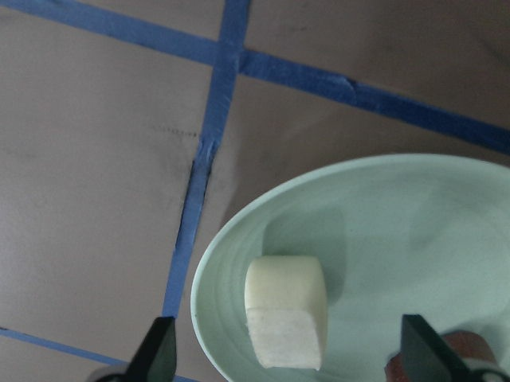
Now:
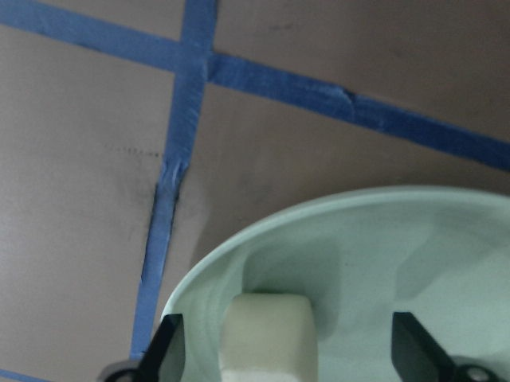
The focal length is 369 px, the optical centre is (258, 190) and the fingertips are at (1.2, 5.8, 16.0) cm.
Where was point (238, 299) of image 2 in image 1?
[260, 258]
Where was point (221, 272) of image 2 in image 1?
[245, 237]
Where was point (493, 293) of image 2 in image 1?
[478, 256]
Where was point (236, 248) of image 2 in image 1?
[259, 210]
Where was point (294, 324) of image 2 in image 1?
[308, 275]
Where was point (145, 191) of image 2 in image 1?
[183, 166]
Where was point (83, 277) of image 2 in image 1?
[125, 246]
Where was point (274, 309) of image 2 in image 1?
[291, 264]
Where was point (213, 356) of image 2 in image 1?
[236, 319]
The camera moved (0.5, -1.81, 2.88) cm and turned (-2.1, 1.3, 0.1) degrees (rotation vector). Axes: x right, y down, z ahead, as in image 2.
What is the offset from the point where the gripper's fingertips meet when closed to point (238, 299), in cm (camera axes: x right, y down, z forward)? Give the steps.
In image 1: (260, 258)
Lens distortion: small
Without the rotation = (260, 258) rotated by (2.1, -1.3, -0.1) degrees = (252, 244)
Shift in y = 244 - 299 = -55 px
Pixels from centre = 244 - 190 = 54 px
Depth = (focal length · move down - pixels from centre · move ahead) / shift = (369 · (-1.81) - 54 · 2.88) / (-55) = (-667.89 - 155.52) / (-55) = -823.41 / (-55) = 15.0 cm
Right of the camera = (x - centre x) · depth / focal length = (238 - 258) · 15.0 / 369 = -0.8 cm
Down from the camera = (y - centre y) · depth / focal length = (299 - 190) · 15.0 / 369 = 4.4 cm
Offset = (right, down, depth) - fingertips = (-0.8, 4.4, 15.0) - (1.2, 5.8, 16.0) = (-2.0, -1.4, -1.0) cm
Is that point where the fingertips would close? maybe
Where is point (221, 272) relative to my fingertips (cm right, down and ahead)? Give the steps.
In image 1: (245, 237)
Lens distortion: small
Without the rotation = (245, 237) rotated by (2.1, -1.3, -0.1) degrees = (237, 223)
Shift in y = 223 - 272 = -49 px
Pixels from centre = 223 - 190 = 33 px
Depth = (focal length · move down - pixels from centre · move ahead) / shift = (369 · (-1.81) - 33 · 2.88) / (-49) = (-667.89 - 95.04) / (-49) = -762.93 / (-49) = 15.6 cm
Right of the camera = (x - centre x) · depth / focal length = (221 - 258) · 15.6 / 369 = -1.6 cm
Down from the camera = (y - centre y) · depth / focal length = (272 - 190) · 15.6 / 369 = 3.5 cm
Offset = (right, down, depth) - fingertips = (-1.6, 3.5, 15.6) - (1.2, 5.8, 16.0) = (-2.8, -2.3, -0.4) cm
Is that point where the fingertips would close? no
